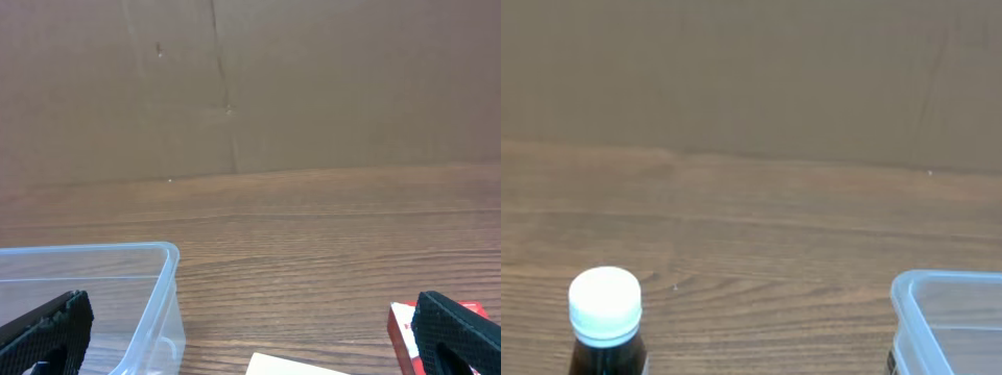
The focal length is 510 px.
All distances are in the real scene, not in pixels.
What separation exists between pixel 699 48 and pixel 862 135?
21.8 centimetres

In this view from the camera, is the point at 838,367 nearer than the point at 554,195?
Yes

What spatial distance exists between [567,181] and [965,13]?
1.484 feet

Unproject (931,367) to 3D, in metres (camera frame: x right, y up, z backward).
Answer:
(0.072, -0.073, -0.206)

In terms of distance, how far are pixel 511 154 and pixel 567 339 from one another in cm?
31.9

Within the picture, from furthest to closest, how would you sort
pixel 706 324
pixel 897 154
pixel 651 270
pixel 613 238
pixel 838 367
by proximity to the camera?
pixel 897 154, pixel 613 238, pixel 651 270, pixel 706 324, pixel 838 367

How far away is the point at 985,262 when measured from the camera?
0.462 metres

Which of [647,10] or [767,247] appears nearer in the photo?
[767,247]

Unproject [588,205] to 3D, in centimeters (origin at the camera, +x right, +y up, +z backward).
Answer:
(-15.7, -1.7, -47.3)

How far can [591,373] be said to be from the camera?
195 millimetres

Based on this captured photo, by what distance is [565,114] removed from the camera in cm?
58.1

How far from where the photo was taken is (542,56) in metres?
0.550

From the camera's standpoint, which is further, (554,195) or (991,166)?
(991,166)

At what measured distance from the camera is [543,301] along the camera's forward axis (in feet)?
1.131

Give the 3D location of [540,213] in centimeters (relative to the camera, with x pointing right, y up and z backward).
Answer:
(-19.6, -2.4, -45.1)

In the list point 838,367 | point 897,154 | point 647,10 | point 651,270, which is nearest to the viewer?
point 838,367

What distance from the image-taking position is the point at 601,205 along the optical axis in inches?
18.72

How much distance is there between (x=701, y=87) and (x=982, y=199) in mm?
335

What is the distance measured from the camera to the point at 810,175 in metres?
0.583

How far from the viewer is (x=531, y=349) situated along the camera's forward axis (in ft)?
1.000

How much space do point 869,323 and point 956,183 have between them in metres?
0.299

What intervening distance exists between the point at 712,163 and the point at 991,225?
11.78 inches

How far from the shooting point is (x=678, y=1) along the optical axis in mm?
533
